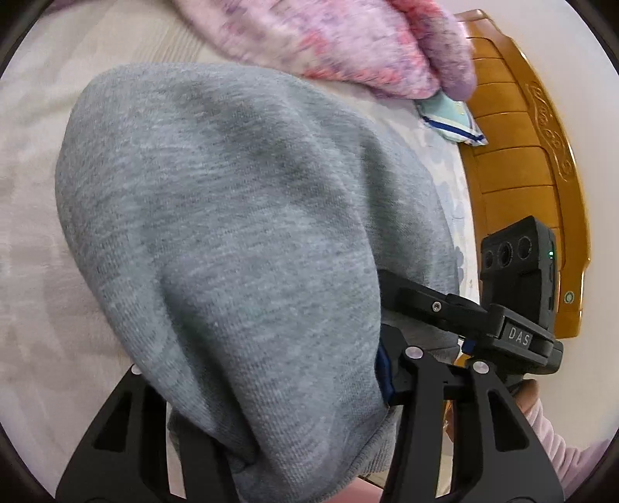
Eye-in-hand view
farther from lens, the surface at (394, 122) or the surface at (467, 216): The surface at (467, 216)
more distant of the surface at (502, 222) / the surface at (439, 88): The surface at (502, 222)
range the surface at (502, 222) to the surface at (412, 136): 0.565 m
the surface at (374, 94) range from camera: 0.474 m
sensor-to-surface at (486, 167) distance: 0.767 m
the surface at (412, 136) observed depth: 0.579 m
